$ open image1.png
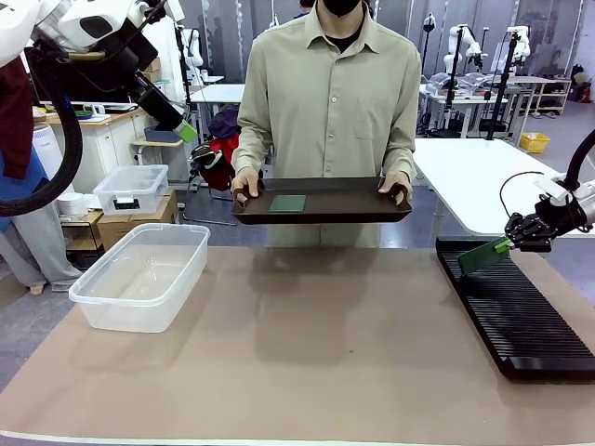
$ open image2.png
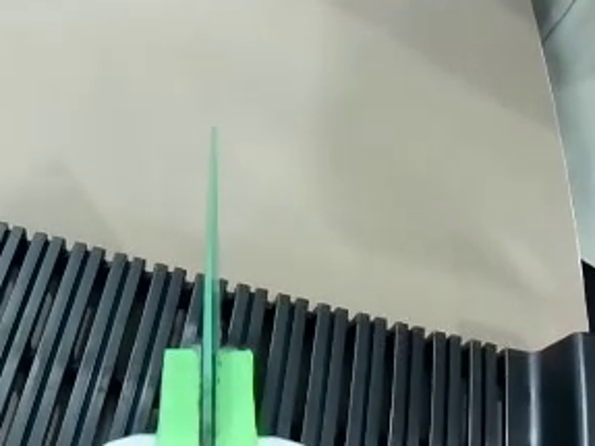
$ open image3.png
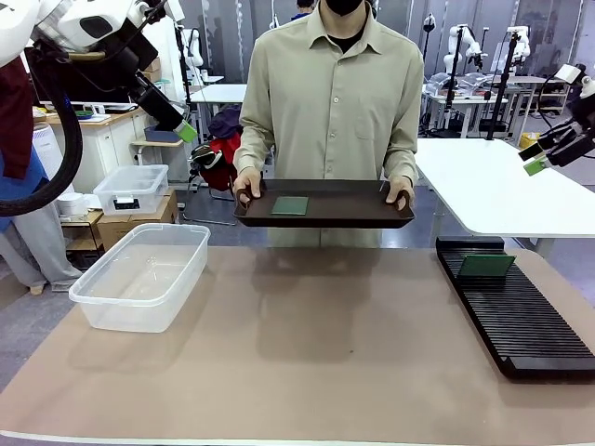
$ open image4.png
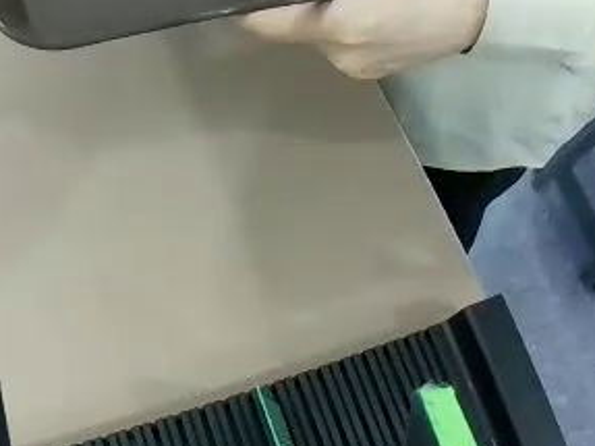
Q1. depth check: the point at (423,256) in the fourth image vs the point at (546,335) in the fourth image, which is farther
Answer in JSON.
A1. {"estimate": "point at (546,335) in the fourth image"}

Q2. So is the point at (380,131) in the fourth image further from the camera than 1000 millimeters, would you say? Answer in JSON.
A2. {"estimate": false}

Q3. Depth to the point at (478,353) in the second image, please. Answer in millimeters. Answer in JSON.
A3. {"estimate_mm": 287}

